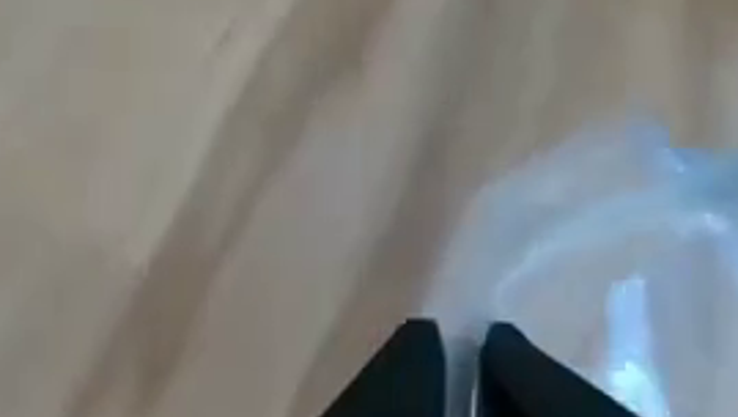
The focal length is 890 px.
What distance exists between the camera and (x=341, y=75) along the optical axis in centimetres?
26.6

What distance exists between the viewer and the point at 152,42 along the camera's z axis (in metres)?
0.235

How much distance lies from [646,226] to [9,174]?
20.9 cm

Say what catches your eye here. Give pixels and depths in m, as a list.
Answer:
- bag [717, 344]: 0.297 m

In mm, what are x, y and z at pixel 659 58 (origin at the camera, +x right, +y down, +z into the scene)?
(121, -62, 368)

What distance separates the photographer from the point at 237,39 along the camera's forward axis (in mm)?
252

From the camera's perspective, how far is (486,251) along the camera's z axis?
0.262 meters

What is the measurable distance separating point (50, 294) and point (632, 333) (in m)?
0.176

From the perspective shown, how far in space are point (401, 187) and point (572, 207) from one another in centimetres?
6.8

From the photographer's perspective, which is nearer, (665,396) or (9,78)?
(9,78)

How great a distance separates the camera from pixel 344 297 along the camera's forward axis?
0.748ft

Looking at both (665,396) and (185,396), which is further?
(665,396)

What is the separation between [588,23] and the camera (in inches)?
13.89

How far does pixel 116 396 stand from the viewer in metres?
0.186

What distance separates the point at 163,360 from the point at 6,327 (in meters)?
0.033

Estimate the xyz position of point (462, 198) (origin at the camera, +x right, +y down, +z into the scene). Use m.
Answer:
(0.028, -0.003, 0.267)

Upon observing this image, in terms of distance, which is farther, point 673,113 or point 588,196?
point 673,113

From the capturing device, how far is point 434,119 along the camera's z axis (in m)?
0.279
